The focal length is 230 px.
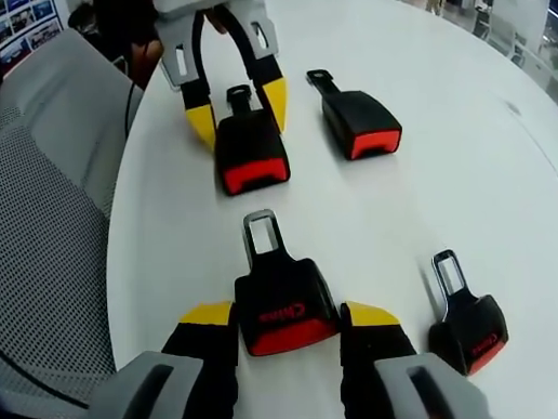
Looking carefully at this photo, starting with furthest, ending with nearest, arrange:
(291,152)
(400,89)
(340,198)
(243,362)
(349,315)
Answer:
(400,89), (291,152), (340,198), (243,362), (349,315)

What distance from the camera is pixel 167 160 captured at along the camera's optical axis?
205mm

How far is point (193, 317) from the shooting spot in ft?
0.282

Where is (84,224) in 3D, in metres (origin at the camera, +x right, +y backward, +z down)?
(-0.294, -0.252, 0.025)

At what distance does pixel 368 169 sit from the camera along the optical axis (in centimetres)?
17.3

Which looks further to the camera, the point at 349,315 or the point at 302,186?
the point at 302,186

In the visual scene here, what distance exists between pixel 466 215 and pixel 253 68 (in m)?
0.216

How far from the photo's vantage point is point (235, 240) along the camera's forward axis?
0.508 ft

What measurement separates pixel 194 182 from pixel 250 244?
81mm

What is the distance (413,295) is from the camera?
12.2cm

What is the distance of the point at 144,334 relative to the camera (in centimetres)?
12.5

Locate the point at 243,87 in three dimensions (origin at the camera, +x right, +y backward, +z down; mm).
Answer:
(-42, -244, -146)

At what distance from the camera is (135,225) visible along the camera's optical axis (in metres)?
0.171

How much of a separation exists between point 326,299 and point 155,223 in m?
0.144

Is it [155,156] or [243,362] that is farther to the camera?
[155,156]

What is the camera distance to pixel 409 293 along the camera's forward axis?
0.123 metres

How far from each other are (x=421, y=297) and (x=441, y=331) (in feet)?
0.099

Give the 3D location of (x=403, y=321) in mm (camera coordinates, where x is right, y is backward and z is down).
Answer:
(78, -115, 70)

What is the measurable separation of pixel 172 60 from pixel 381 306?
0.232 metres

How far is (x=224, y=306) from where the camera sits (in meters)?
0.099

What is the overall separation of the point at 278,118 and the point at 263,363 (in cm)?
18.7

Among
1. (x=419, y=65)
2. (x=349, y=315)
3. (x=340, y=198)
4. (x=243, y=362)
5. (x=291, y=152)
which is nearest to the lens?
(x=349, y=315)
